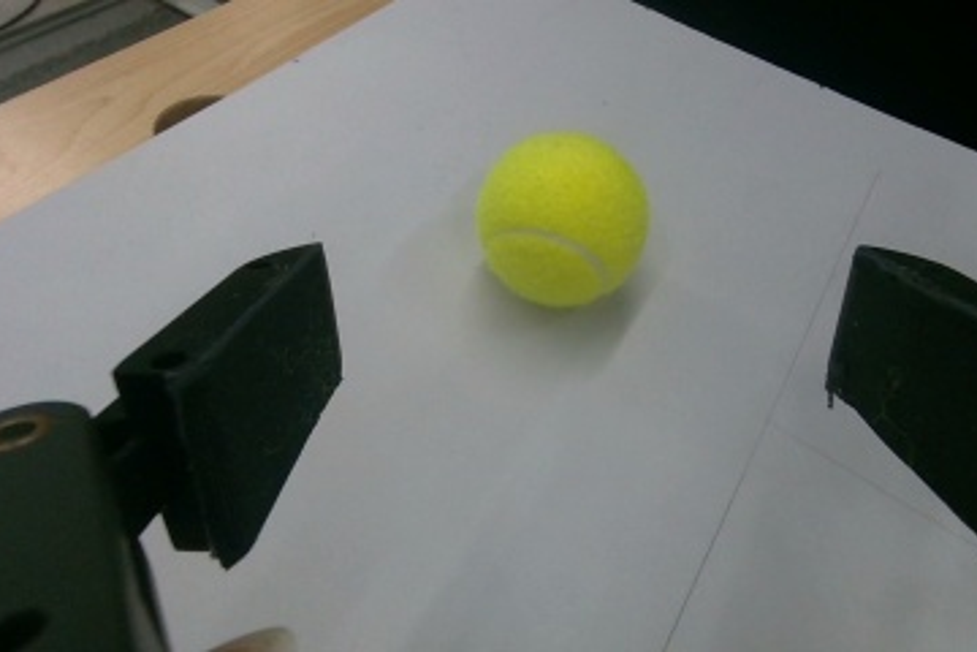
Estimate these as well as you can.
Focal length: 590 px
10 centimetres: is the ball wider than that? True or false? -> false
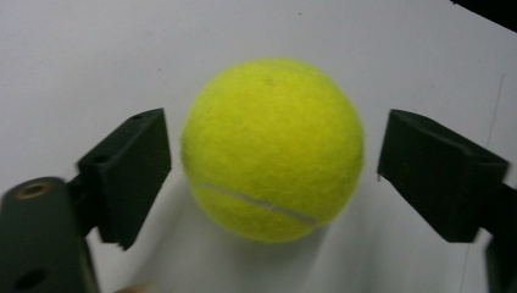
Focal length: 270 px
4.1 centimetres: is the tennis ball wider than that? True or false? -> true
